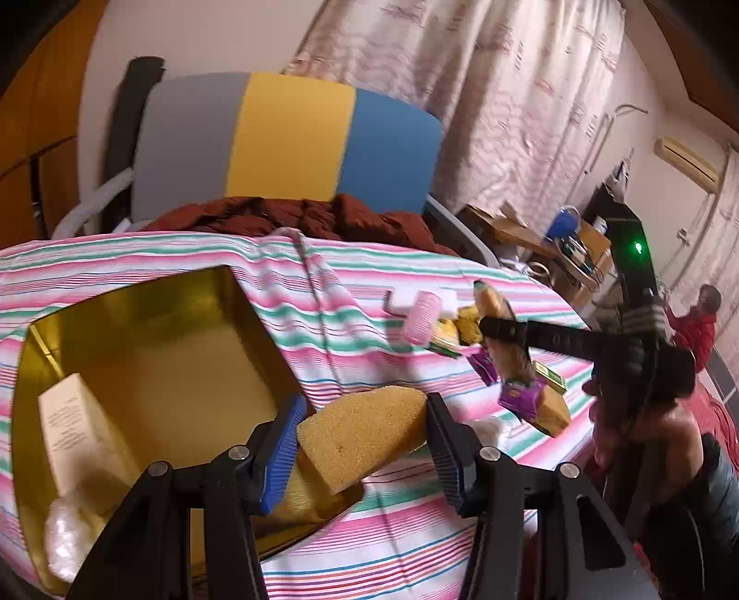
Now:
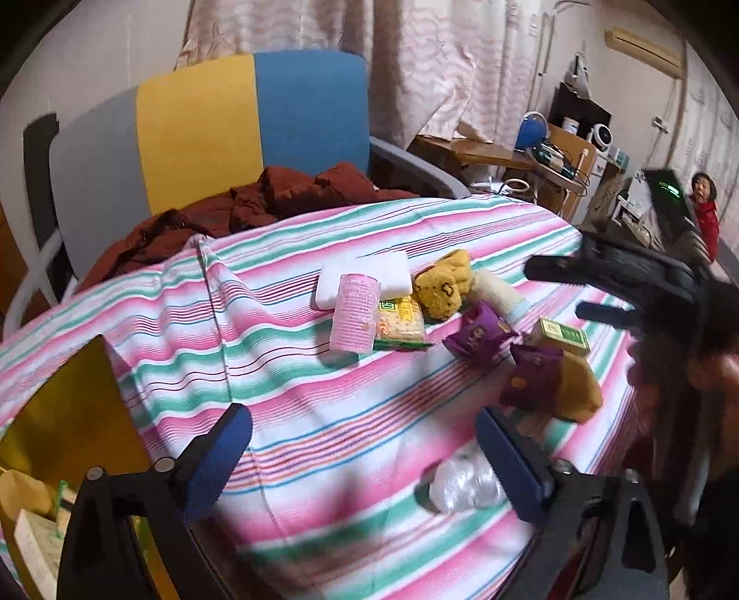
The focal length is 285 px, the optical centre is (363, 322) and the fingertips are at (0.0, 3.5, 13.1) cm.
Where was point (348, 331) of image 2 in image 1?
[420, 328]
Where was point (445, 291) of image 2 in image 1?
[477, 323]
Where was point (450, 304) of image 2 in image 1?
[477, 333]
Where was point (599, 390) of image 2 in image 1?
[569, 417]
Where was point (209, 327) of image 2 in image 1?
[307, 297]
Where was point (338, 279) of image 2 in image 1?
[413, 294]
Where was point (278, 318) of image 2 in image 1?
[361, 308]
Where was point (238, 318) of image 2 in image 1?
[336, 297]
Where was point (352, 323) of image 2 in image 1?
[425, 322]
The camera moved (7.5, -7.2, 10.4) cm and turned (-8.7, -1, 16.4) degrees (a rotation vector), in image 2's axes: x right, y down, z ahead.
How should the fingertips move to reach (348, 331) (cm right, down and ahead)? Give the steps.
In image 1: (420, 328)
Lens distortion: small
Corrected for the turn = (420, 328) rotated by (8.7, 1, -16.4) degrees = (419, 268)
Parallax in x = 419 - 348 = 71 px
Pixels from centre = 419 - 363 = 56 px
Depth = (focal length * move right - pixels from centre * move ahead) / parallax = (285 * 7.5 - 56 * 10.4) / 71 = (2137.5 - 582.4) / 71 = 1555.1 / 71 = 21.9 cm
Right of the camera = (x - centre x) * depth / focal length = (348 - 363) * 21.9 / 285 = -1.2 cm
Down from the camera = (y - centre y) * depth / focal length = (331 - 322) * 21.9 / 285 = 0.7 cm
From the fingertips = (right, down, depth) - fingertips = (-1.2, 0.7, 21.9) - (0.0, 3.5, 13.1) = (-1.2, -2.8, 8.8) cm
Between the fingers? no
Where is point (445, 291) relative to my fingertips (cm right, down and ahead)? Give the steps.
In image 1: (477, 323)
Lens distortion: small
Corrected for the turn = (477, 323) rotated by (8.7, 1, -16.4) degrees = (474, 246)
Parallax in y = 246 - 291 = -45 px
Pixels from centre = 246 - 322 = -76 px
Depth = (focal length * move down - pixels from centre * move ahead) / parallax = (285 * (-7.2) - (-76) * 10.4) / (-45) = (-2052 - (-790.4)) / (-45) = -1261.6 / (-45) = 28.0 cm
Right of the camera ≈ 8.3 cm
Down from the camera ≈ -3.2 cm
From the fingertips = (right, down, depth) - fingertips = (8.3, -3.2, 28.0) - (0.0, 3.5, 13.1) = (8.3, -6.7, 14.9) cm
Between the fingers? no
